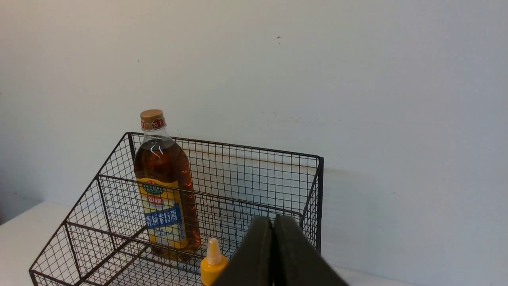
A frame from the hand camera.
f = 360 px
the tall bottle at 161,161 grasp width (inches): 3
